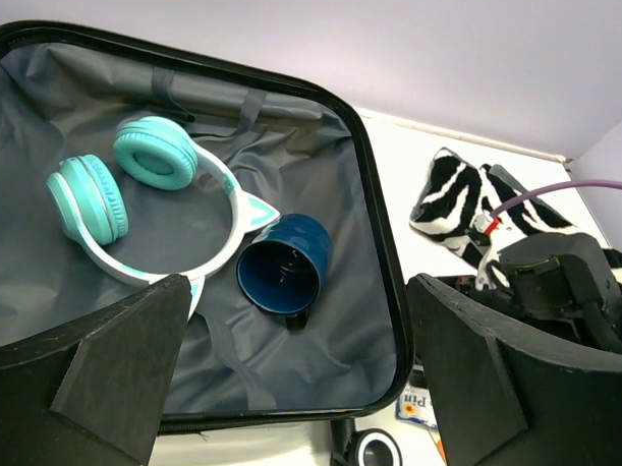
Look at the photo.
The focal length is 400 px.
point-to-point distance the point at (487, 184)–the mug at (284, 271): 17 inches.
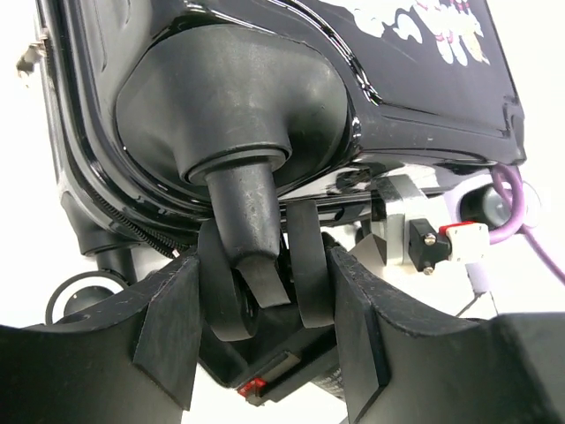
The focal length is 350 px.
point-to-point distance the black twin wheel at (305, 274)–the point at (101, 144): 4 inches.
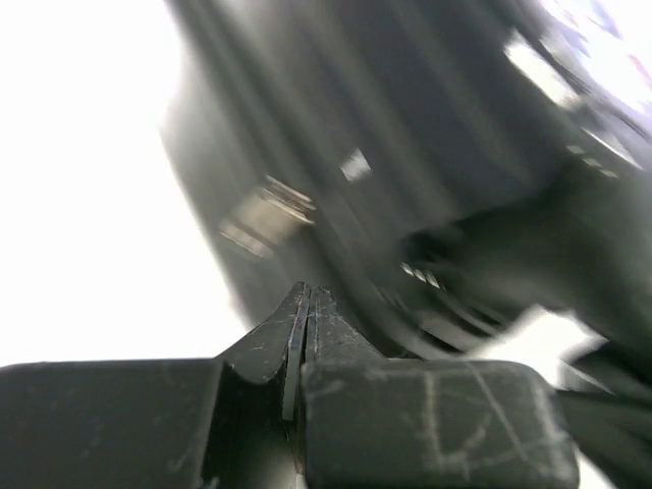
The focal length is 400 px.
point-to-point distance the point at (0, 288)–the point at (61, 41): 8 inches.
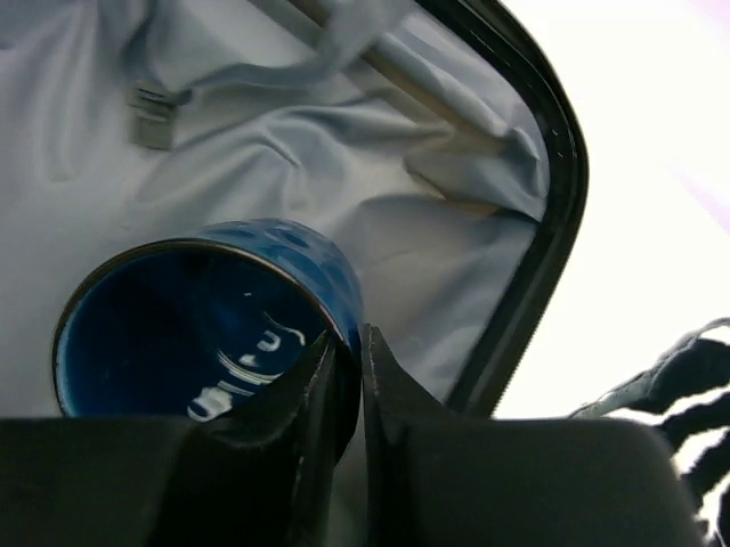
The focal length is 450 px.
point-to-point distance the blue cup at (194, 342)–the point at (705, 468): 15 inches.
